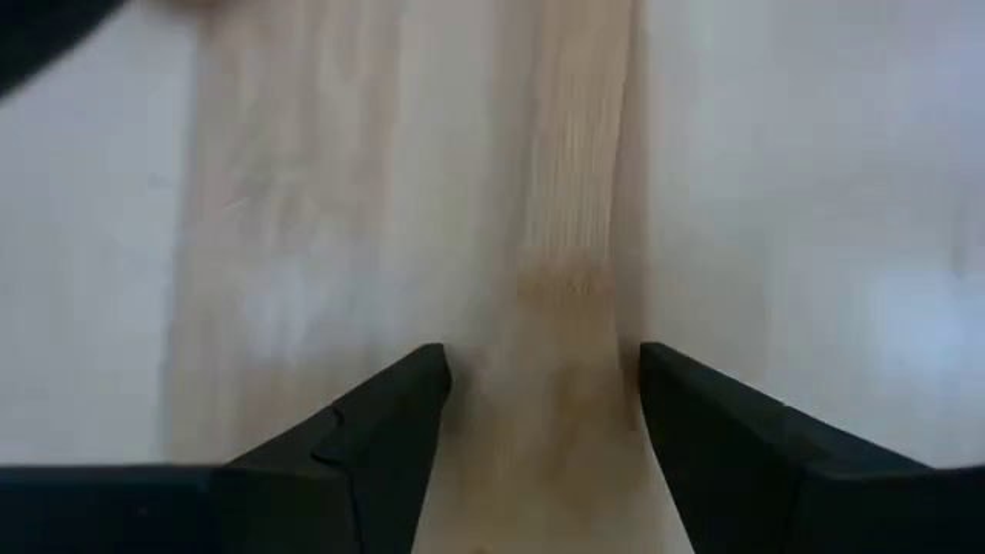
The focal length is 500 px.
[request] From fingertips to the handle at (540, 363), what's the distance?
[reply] Around 9 mm
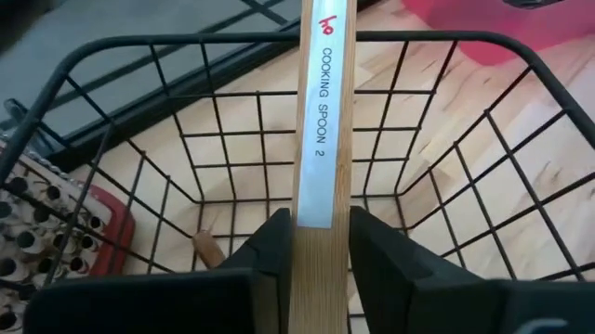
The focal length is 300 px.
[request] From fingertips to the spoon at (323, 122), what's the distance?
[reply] Around 36 mm
